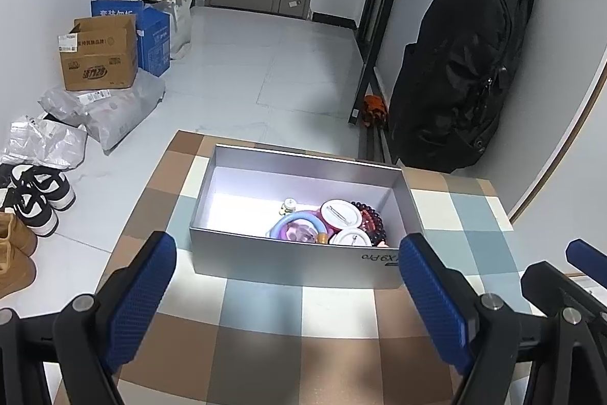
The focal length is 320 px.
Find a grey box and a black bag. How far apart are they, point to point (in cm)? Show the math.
Grey box: pixel (245, 186), depth ≈ 30.8 cm
Black bag: pixel (455, 77), depth ≈ 47.6 cm
Gap in the image plane ≈ 37.0 cm
Depth gap = 47.6 - 30.8 = 16.8 cm
Total distance = sqrt(gap in the image plane^2 + depth gap^2) = sqrt(37.0^2 + 16.8^2) = 40.6 cm
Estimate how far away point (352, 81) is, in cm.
158.1
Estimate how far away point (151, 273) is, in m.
0.086
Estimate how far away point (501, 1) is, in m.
0.378
